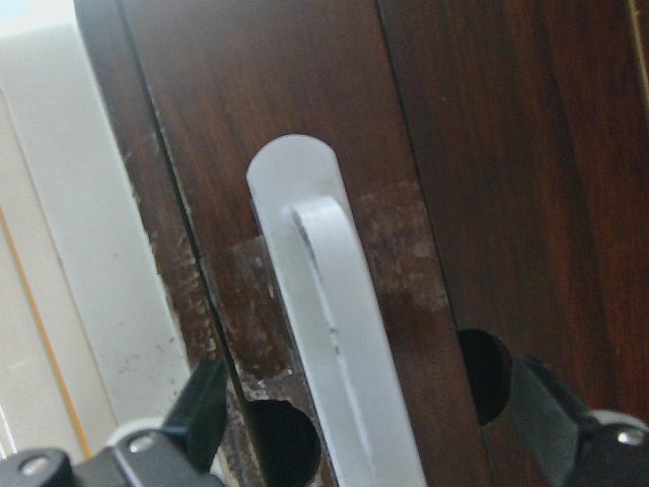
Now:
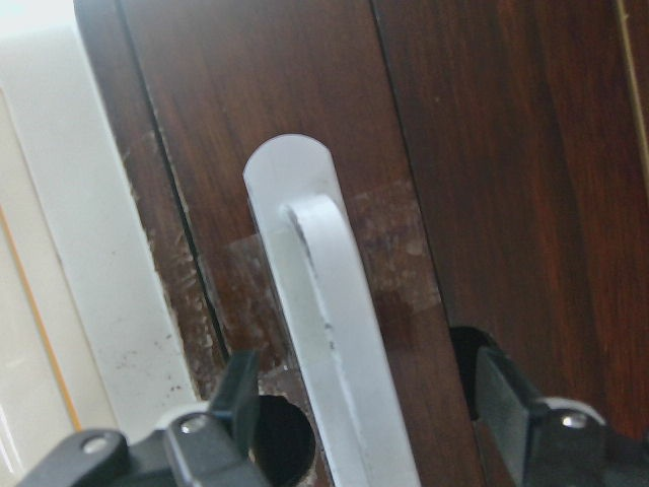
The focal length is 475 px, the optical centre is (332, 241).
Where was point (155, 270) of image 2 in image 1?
[157, 273]
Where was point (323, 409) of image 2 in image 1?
[329, 414]
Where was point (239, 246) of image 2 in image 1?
[242, 248]
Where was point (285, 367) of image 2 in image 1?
[289, 372]
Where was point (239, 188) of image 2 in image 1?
[242, 189]
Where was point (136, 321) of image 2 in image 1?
[138, 324]
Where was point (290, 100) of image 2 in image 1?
[294, 100]
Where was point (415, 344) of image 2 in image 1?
[422, 348]
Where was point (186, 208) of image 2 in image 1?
[188, 210]
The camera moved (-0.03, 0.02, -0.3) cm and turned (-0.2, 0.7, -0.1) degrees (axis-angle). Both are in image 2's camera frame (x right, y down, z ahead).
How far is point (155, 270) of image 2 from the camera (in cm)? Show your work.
Same point in image 1: (157, 273)
Lens distortion: small
Corrected for the turn = (157, 273) rotated by (0.2, -0.7, 0.1) degrees = (150, 271)
Shift in x = 150 - 155 = -5 px, too small to triangulate
Depth ~ 15.5 cm
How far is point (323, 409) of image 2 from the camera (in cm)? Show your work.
Same point in image 1: (329, 414)
Lens distortion: small
Corrected for the turn = (329, 414) rotated by (0.2, -0.7, 0.1) degrees = (323, 412)
Shift in y = 412 - 409 = 3 px, too small to triangulate
Depth ~ 16.1 cm
